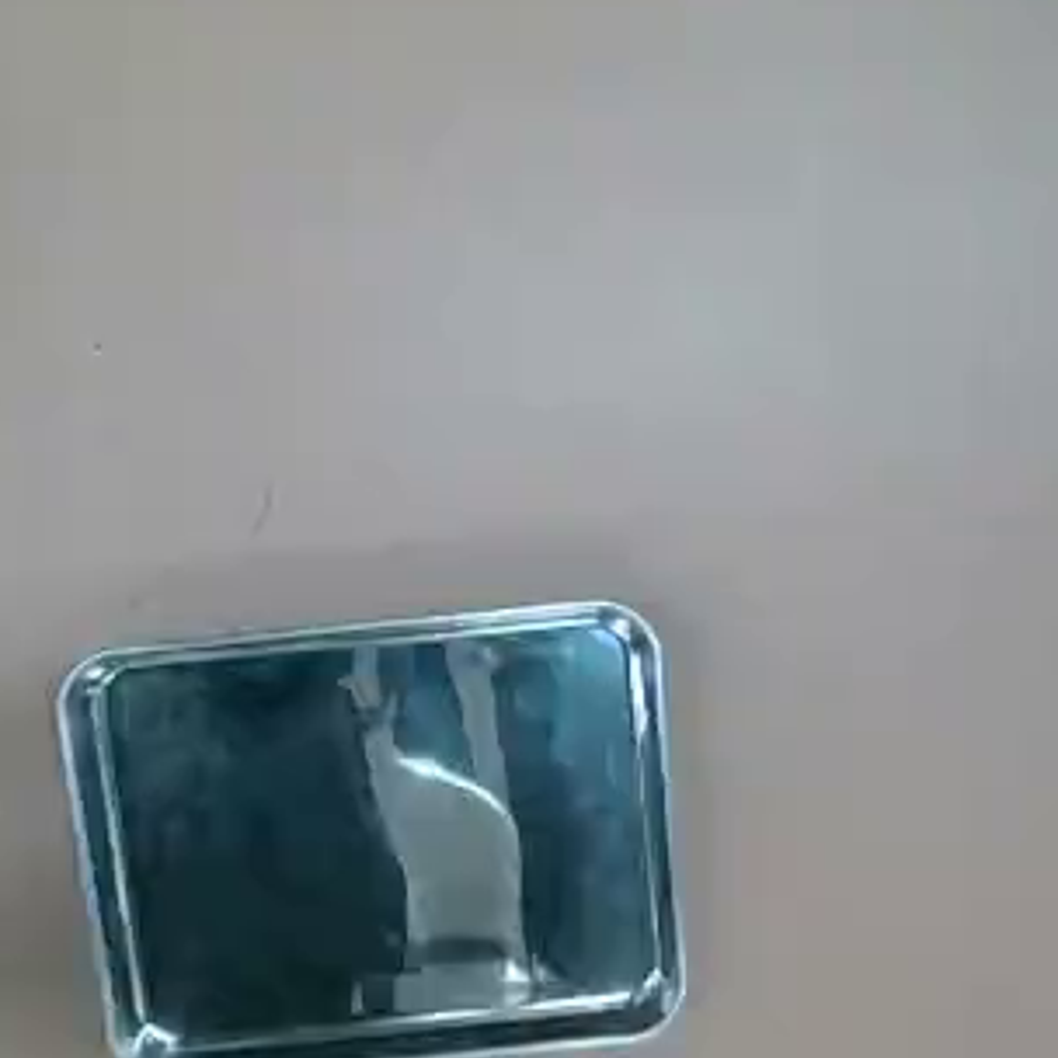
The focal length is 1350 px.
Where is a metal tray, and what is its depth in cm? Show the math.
Pixel: (374, 840)
Edge pixels: (81, 872), (667, 816)
Apparent size = sqrt((667 - 81)**2 + (872 - 816)**2) = 589 px
Real size ~ 26.8 cm
Distance = focal length * real size / apparent size = 1350 * 26.8 / 589 = 61.4 cm
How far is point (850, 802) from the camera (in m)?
0.623
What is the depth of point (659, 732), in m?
0.612
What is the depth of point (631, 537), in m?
0.601
